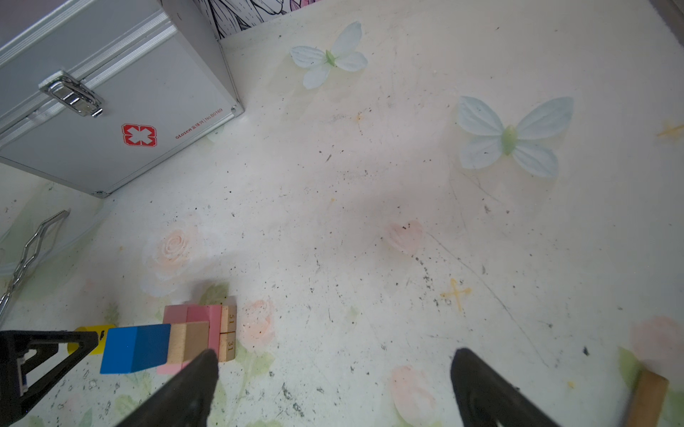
depth reading for the spot at pixel (602, 127) = 22.4 cm
viewer distance to the tower located at (189, 342) = 20.6 cm
depth offset the spot at pixel (378, 45) relative to the blue block located at (134, 347) = 13.6 cm
the spot at pixel (70, 54) depth value = 21.6 cm
depth reading for the spot at pixel (490, 110) = 25.3 cm
camera range to the spot at pixel (485, 335) = 20.2 cm
measured depth of the spot at pixel (428, 185) = 24.8 cm
depth to the spot at pixel (75, 17) = 20.0 cm
